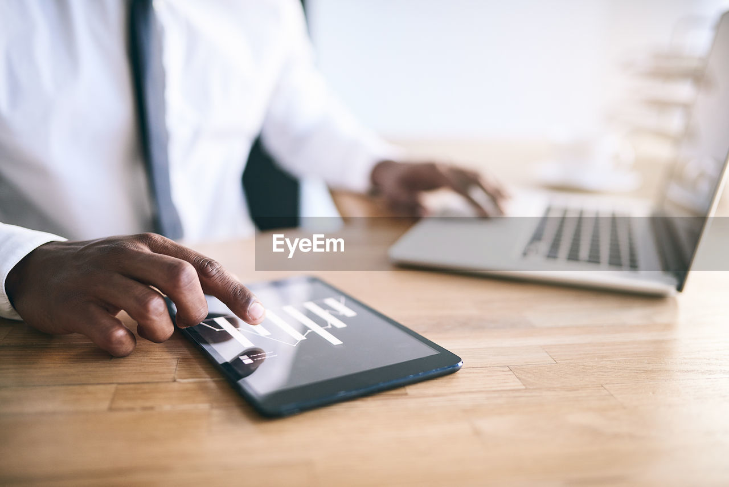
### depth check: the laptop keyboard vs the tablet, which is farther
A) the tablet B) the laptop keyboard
B

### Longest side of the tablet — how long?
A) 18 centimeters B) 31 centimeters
A

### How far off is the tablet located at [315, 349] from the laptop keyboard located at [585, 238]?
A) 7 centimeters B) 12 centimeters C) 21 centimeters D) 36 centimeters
D

